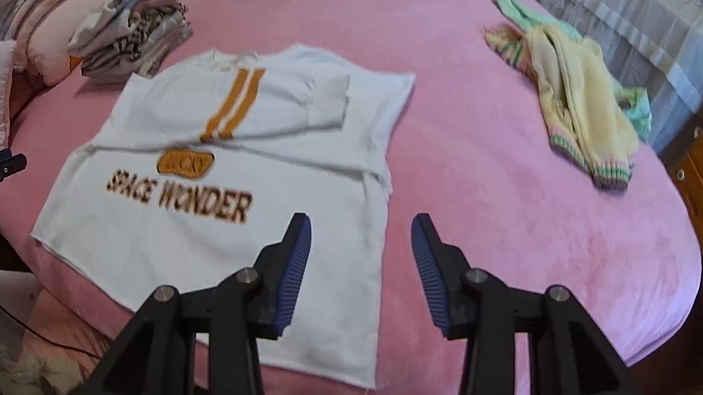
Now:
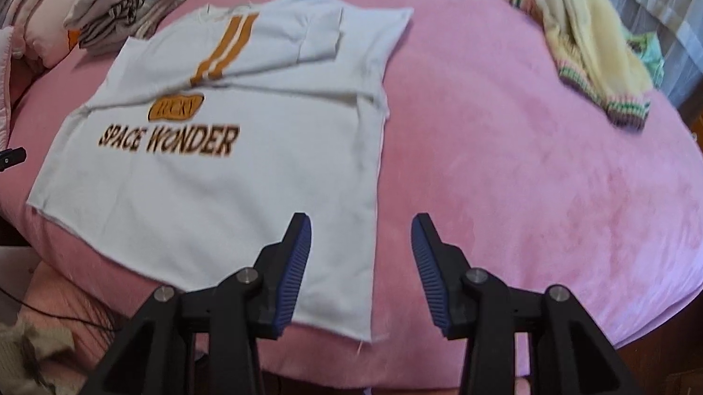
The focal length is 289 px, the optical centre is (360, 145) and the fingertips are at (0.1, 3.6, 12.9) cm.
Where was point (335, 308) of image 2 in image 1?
[345, 363]
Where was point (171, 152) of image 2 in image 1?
[185, 211]
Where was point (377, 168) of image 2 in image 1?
[382, 244]
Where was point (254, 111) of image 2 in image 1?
[264, 178]
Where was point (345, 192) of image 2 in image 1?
[353, 265]
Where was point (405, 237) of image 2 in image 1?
[405, 304]
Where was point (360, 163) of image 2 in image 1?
[367, 239]
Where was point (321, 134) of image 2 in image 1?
[330, 209]
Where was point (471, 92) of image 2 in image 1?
[467, 165]
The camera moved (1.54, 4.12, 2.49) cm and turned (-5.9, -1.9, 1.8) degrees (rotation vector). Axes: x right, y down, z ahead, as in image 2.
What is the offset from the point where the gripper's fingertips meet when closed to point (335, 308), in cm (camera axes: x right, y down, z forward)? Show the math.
In image 1: (345, 363)
Lens distortion: significant, but it mostly cancels in the depth
With the camera's turn undone = (345, 363) rotated by (5.9, 1.9, -1.8) degrees = (361, 320)
Parallax in x = 361 - 335 = 26 px
Pixels from centre = 361 - 360 = 1 px
Depth = (focal length × move right - pixels from centre × move ahead) / parallax = (289 × 1.54 - 1 × 2.49) / 26 = (445.06 - 2.49) / 26 = 442.57 / 26 = 17.0 cm
Right of the camera ≈ -1.7 cm
Down from the camera ≈ 10.9 cm
Offset = (right, down, depth) - fingertips = (-1.7, 10.9, 17.0) - (0.1, 3.6, 12.9) = (-1.8, 7.3, 4.1) cm
Between the fingers? no
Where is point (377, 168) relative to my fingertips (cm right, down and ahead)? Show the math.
In image 1: (382, 244)
Lens distortion: too large to triangulate
Depth by eye ≈ 21.7 cm
Right of the camera = (x - centre x) × depth / focal length = (377 - 360) × 21.7 / 289 = 1.3 cm
Down from the camera = (y - centre y) × depth / focal length = (168 - 145) × 21.7 / 289 = 1.7 cm
Offset = (right, down, depth) - fingertips = (1.3, 1.7, 21.7) - (0.1, 3.6, 12.9) = (1.2, -1.9, 8.8) cm
Between the fingers? no
